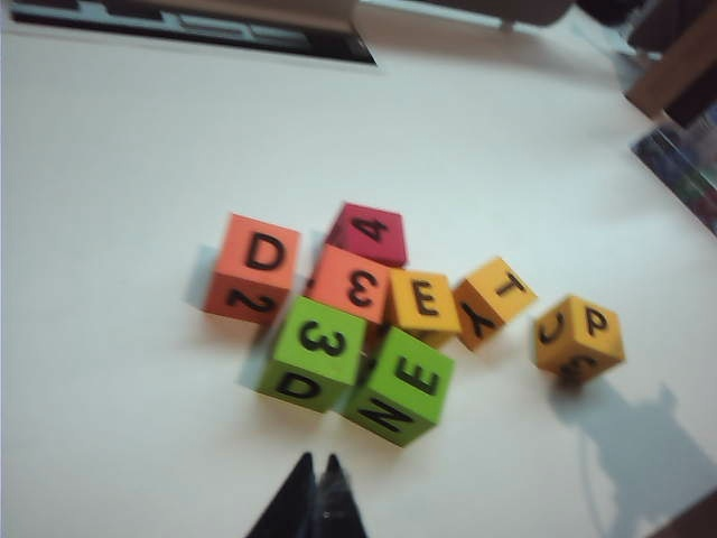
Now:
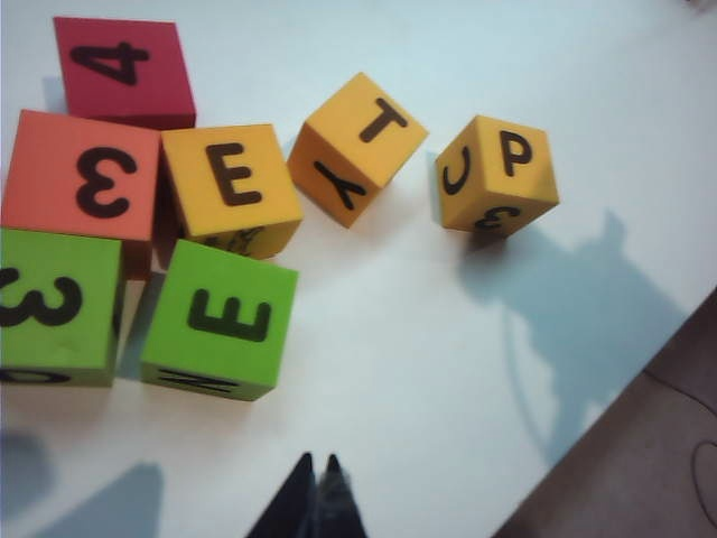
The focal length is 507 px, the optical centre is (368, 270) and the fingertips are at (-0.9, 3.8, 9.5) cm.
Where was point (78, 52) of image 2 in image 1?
[355, 221]
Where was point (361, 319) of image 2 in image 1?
[477, 413]
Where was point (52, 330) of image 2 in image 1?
[330, 357]
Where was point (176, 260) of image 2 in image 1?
[391, 336]
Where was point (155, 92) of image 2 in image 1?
[388, 247]
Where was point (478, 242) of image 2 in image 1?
[561, 383]
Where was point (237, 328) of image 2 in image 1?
[420, 384]
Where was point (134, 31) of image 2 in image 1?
[382, 216]
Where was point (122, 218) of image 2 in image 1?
[368, 308]
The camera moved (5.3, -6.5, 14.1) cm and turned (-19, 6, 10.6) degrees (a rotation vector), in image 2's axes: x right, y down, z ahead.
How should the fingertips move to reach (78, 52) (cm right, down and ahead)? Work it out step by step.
In image 1: (355, 221)
Lens distortion: small
With the camera's turn undone = (355, 221) rotated by (19, -6, -10.6) degrees = (271, 47)
Parallax in x = 271 - 78 = 193 px
Pixels from centre = 271 - 368 = -97 px
Depth = (focal length · move right - pixels from centre · move ahead) / parallax = (507 · 5.3 - (-97) · 14.1) / 193 = (2687.1 - (-1367.7)) / 193 = 4054.8 / 193 = 21.0 cm
Right of the camera = (x - centre x) · depth / focal length = (78 - 368) · 21.0 / 507 = -12.0 cm
Down from the camera = (y - centre y) · depth / focal length = (52 - 270) · 21.0 / 507 = -9.0 cm
Offset = (right, down, depth) - fingertips = (-12.0, -9.0, 21.0) - (-0.9, 3.8, 9.5) = (-11.1, -12.8, 11.5) cm
Is that point where the fingertips would close? no
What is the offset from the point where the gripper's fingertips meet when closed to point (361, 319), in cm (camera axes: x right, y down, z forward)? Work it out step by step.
In image 1: (477, 413)
Lens distortion: small
With the camera's turn undone = (477, 413) rotated by (19, -6, -10.6) degrees = (428, 225)
Parallax in y = 225 - 319 = -94 px
Pixels from centre = 225 - 270 = -45 px
Depth = (focal length · move down - pixels from centre · move ahead) / parallax = (507 · (-6.5) - (-45) · 14.1) / (-94) = (-3295.5 - (-634.5)) / (-94) = -2661 / (-94) = 28.3 cm
Right of the camera = (x - centre x) · depth / focal length = (361 - 368) · 28.3 / 507 = -0.4 cm
Down from the camera = (y - centre y) · depth / focal length = (319 - 270) · 28.3 / 507 = 2.7 cm
Offset = (right, down, depth) - fingertips = (-0.4, 2.7, 28.3) - (-0.9, 3.8, 9.5) = (0.5, -1.1, 18.8) cm
Is that point where the fingertips would close? no
